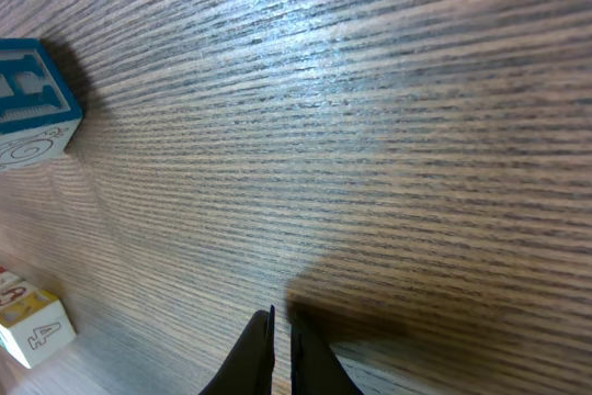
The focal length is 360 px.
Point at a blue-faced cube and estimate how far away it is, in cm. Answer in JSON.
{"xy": [8, 110], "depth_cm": 10.2}
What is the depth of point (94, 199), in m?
0.136
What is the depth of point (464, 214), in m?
0.061
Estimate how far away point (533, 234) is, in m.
0.057
